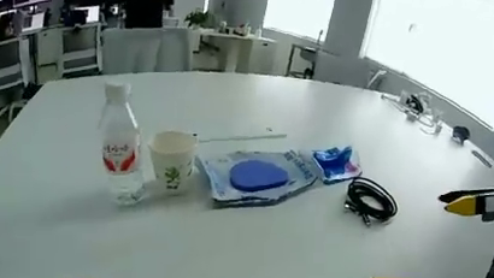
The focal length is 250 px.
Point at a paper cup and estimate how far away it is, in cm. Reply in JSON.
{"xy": [171, 160], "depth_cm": 34.4}
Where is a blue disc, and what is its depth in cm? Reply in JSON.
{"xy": [259, 176], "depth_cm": 44.4}
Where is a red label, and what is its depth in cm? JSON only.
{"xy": [121, 149], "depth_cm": 29.7}
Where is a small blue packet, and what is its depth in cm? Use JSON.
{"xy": [334, 163], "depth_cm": 52.2}
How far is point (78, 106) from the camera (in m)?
0.613
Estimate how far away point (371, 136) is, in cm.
75.0
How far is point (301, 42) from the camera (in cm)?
329.1
